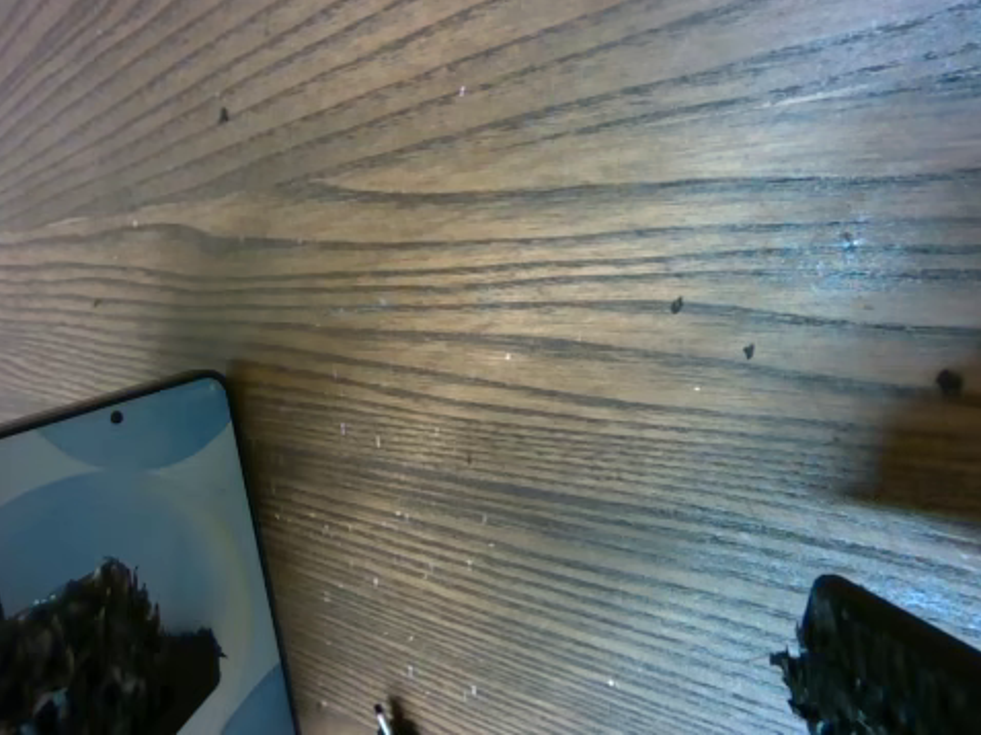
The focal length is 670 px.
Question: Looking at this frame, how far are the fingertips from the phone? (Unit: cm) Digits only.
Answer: 12.3

